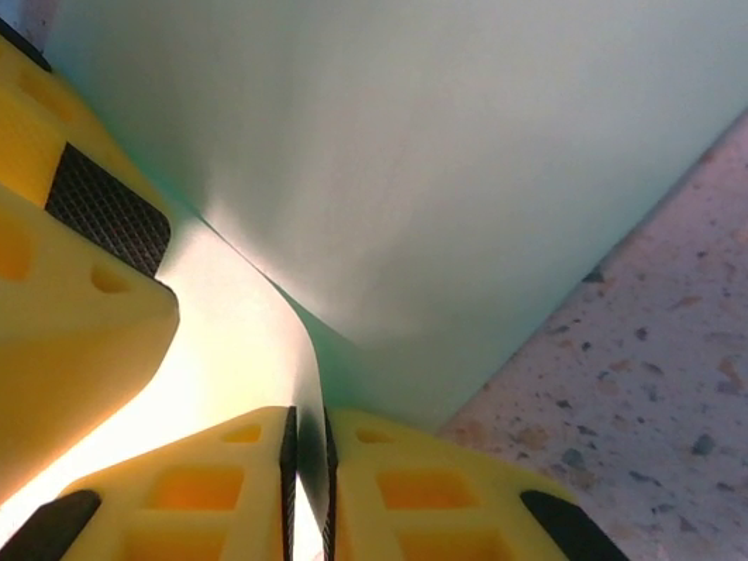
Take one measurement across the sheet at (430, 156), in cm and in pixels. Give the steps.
True size ≈ 8.4 cm
Edges: (133, 156), (697, 156)
Apparent size = 697 - 133 = 564 px
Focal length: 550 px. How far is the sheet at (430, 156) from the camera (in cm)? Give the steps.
Distance from the camera = focal length · true size / apparent size = 550 · 8.4 / 564 = 8.2 cm
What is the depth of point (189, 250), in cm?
9.9
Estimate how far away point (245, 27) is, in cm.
8.4
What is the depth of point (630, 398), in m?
0.07
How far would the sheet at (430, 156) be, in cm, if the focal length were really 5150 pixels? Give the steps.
Distance from the camera = focal length · true size / apparent size = 5150 · 8.4 / 564 = 76.7 cm
